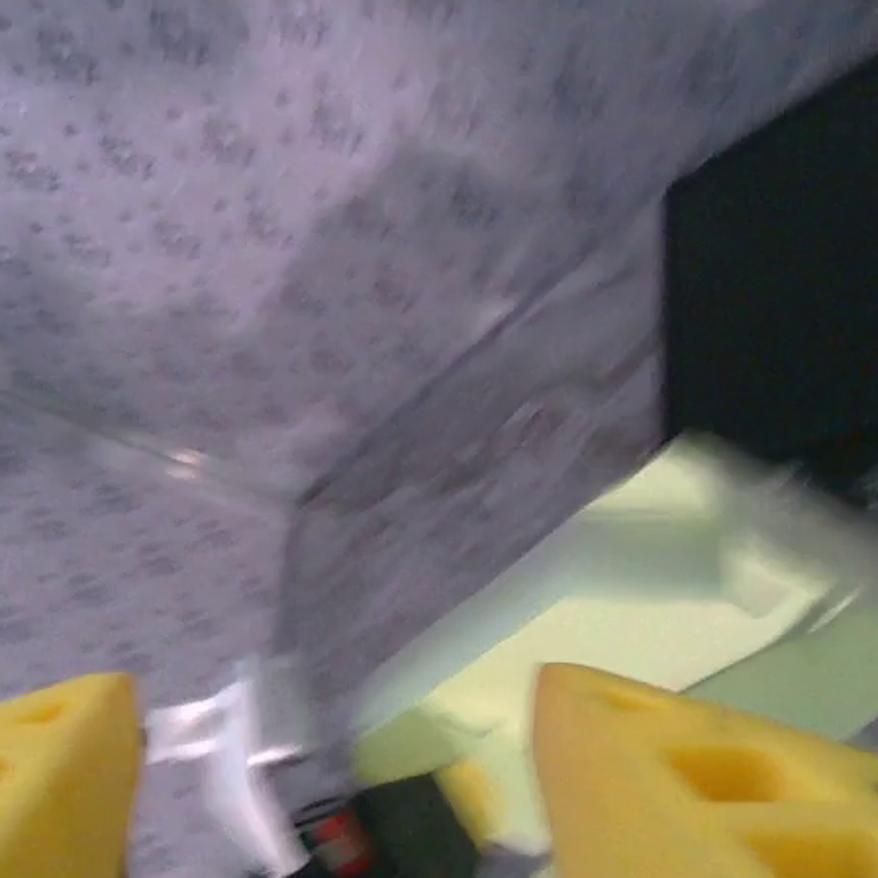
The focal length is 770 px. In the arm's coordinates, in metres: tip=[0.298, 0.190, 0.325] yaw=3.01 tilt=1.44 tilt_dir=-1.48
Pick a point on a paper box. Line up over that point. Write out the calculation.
Paper box: at (620, 622)
Where the gripper would land: right of the image
Gap right in the image: about -0.054 m
Gap up in the image: about 0.092 m
Image right, in the arm's axes = (cos(yaw), sin(yaw)) = (cos(3.01), sin(3.01)) = (-0.991, 0.131)
Image up, in the arm's axes = (-sin(yaw), cos(yaw)) = (-0.131, -0.991)
Move = gap right * image right + gap up * image up = -0.054 * (-0.991, 0.131) + 0.092 * (-0.131, -0.991) = (0.041, -0.098) m
Goal = tip + move = (0.298, 0.190) + (0.041, -0.098) = (0.339, 0.092) m
Distance to move = sqrt(0.041^2 + (-0.098)^2) = 0.106 m
Lined up to begin with (within 0.02 m)? 0.106 >= 0.02, so no
